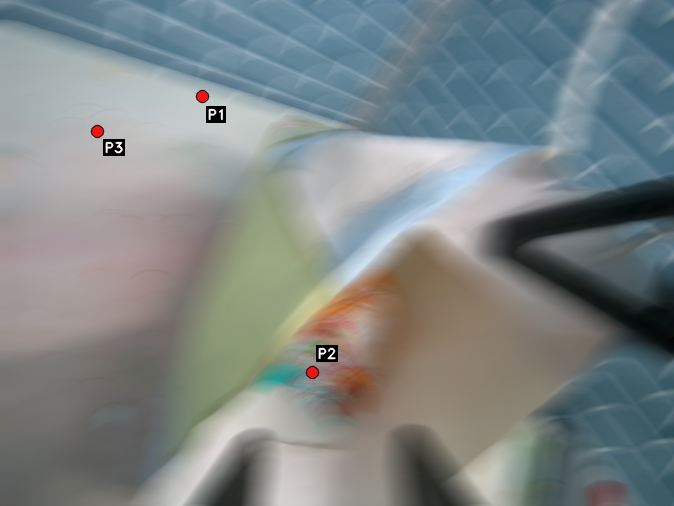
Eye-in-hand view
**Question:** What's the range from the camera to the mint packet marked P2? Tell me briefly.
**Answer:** Roughly 0.213 m.

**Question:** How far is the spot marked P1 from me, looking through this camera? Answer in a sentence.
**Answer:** Its depth is about 0.423 m.

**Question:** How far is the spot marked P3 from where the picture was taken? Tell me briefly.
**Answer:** Approximately 0.292 m.

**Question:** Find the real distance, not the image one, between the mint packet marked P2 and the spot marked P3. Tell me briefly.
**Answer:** 0.313 m

